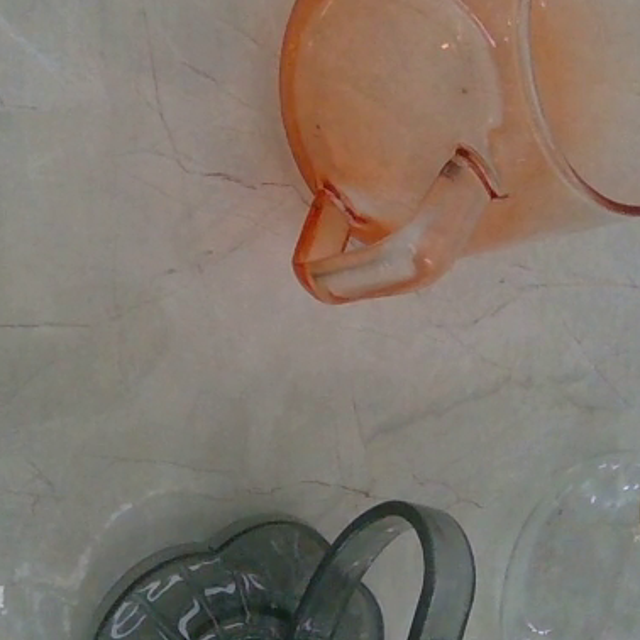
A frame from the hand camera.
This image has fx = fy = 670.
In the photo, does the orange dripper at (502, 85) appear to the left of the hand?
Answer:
nope
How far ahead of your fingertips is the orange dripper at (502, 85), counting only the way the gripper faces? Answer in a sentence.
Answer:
The along-axis distance from the fingertips to the orange dripper at (502, 85) works out to 65 millimeters.
